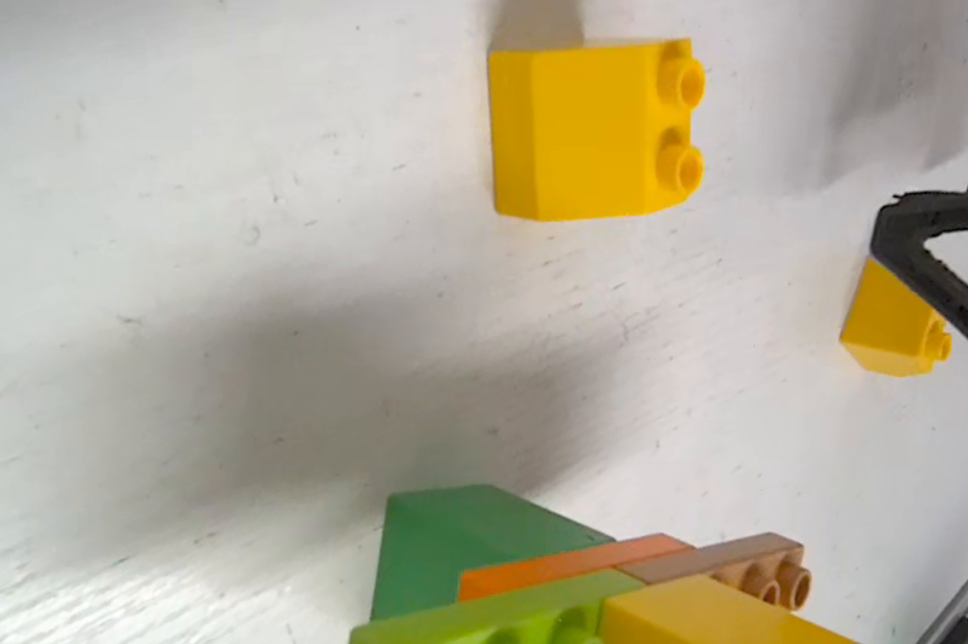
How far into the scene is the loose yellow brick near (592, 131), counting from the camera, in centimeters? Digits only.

19

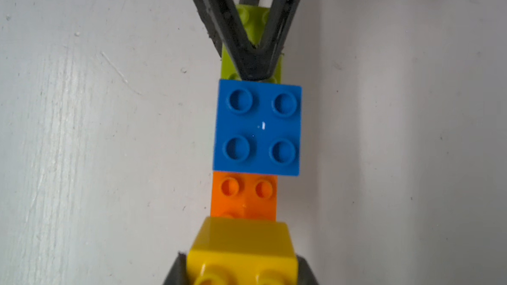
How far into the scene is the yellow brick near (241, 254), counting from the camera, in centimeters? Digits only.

8

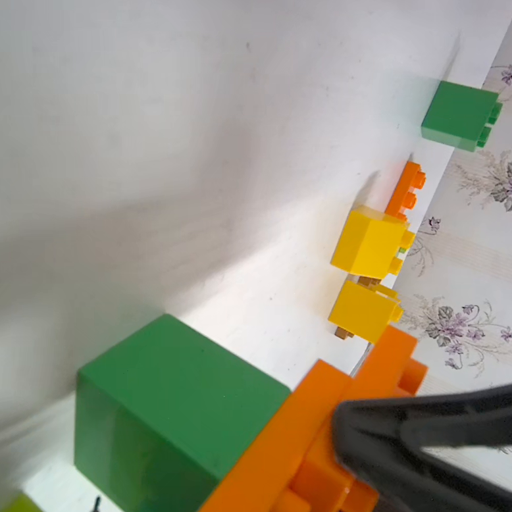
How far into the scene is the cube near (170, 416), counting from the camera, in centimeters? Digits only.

10

